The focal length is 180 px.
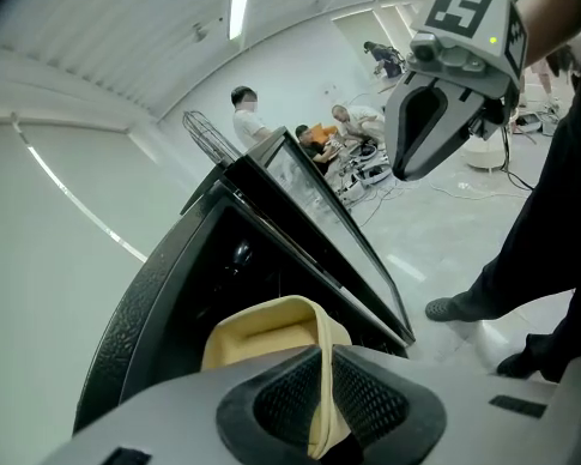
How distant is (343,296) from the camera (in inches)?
16.21

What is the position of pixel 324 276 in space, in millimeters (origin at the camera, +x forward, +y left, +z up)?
(374, -71, -94)

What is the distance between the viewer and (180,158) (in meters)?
2.586

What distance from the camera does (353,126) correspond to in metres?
2.428

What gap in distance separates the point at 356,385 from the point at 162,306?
0.137 metres

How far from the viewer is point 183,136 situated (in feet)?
9.791

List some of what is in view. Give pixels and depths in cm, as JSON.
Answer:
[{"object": "tan container", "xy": [258, 333], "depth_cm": 16.7}]

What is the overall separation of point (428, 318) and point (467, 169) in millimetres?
1365

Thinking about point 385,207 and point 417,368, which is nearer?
point 417,368

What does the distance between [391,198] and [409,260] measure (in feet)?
2.492

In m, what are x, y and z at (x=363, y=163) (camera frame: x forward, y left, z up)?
(2.230, -0.941, 0.942)

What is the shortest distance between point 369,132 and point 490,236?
7.085 ft

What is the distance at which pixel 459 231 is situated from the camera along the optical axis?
883 mm

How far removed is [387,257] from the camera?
1.177 metres

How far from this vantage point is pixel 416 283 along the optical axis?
0.902 metres

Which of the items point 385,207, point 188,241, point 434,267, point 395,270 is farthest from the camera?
point 385,207

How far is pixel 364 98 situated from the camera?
3261mm

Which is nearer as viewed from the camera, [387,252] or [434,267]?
[434,267]
